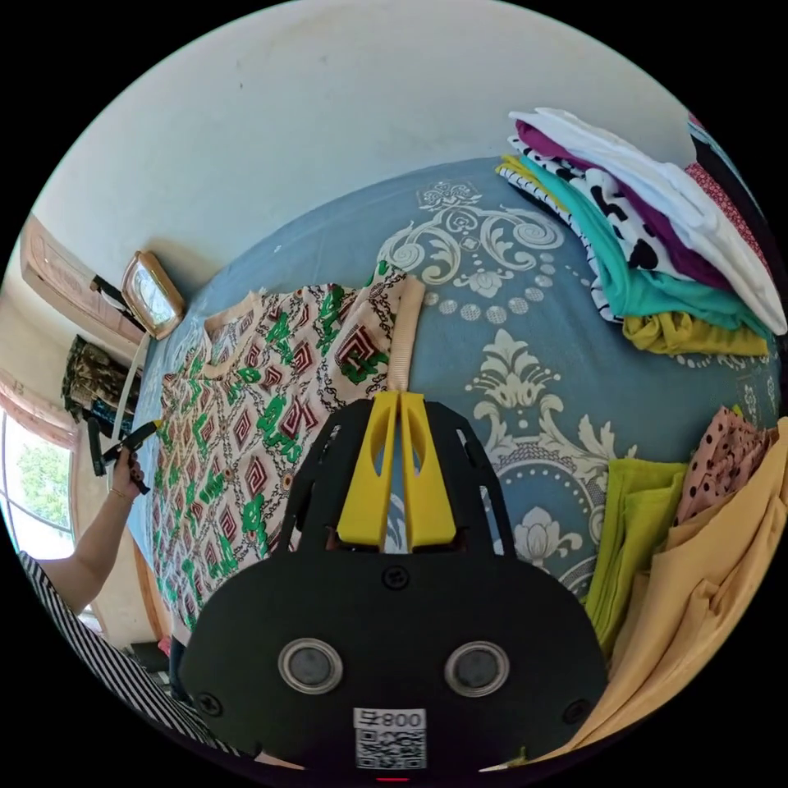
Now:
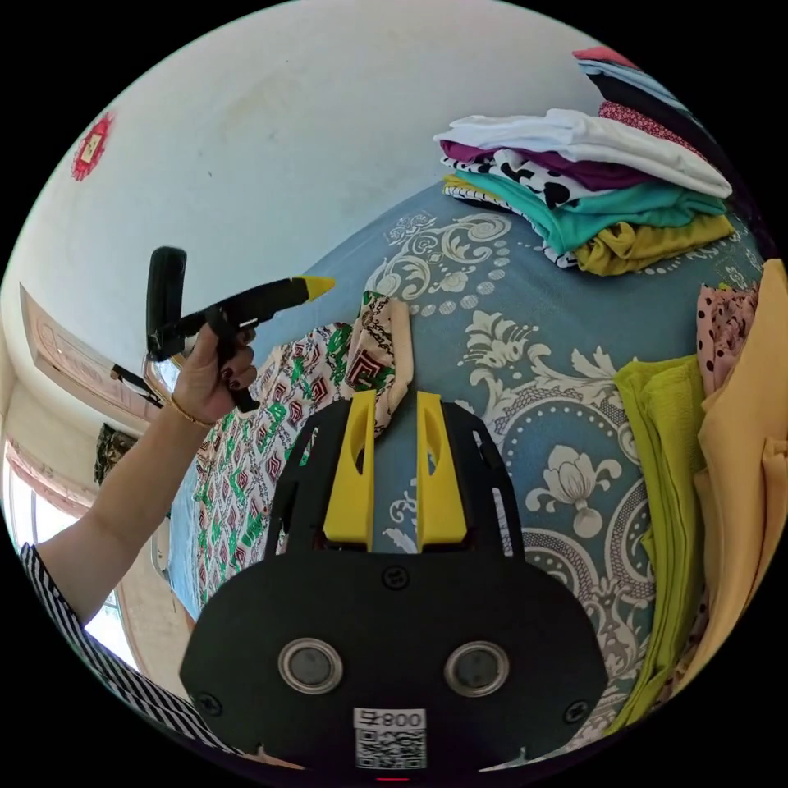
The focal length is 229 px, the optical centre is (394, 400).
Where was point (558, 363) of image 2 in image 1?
[566, 424]
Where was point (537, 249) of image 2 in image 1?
[584, 282]
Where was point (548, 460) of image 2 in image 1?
[524, 517]
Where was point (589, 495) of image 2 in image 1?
[547, 556]
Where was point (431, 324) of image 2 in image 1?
[447, 325]
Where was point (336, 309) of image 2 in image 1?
[341, 266]
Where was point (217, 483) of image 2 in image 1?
[178, 423]
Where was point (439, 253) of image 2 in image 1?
[476, 239]
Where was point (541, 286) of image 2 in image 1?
[576, 329]
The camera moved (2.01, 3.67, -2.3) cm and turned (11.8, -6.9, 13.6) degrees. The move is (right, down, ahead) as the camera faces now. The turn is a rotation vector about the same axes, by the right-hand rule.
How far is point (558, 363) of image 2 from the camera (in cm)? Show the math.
In image 1: (566, 424)
Lens distortion: too large to triangulate
Depth by eye ≈ 13.2 cm
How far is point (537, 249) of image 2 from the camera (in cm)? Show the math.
In image 1: (584, 282)
Lens distortion: too large to triangulate
Depth by eye ≈ 17.6 cm
